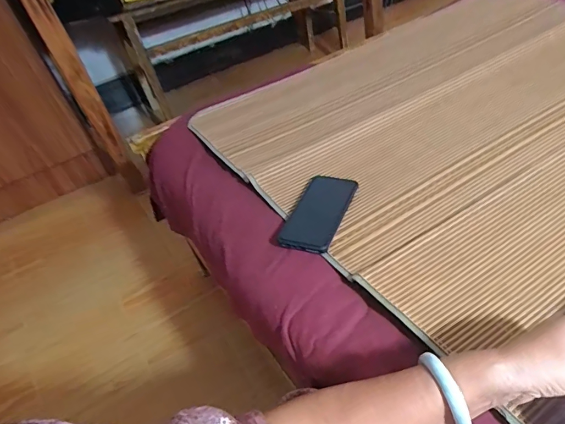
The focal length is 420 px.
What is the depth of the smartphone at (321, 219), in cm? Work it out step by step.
Edges: (334, 177), (298, 249)
True span across the line of sight ≈ 12.5 cm
Span in the image = √((334 − 298)² + (249 − 177)²) = 80 px
Distance = focal length × true span ÷ span in the image = 420 × 12.5 ÷ 80 = 65.6 cm
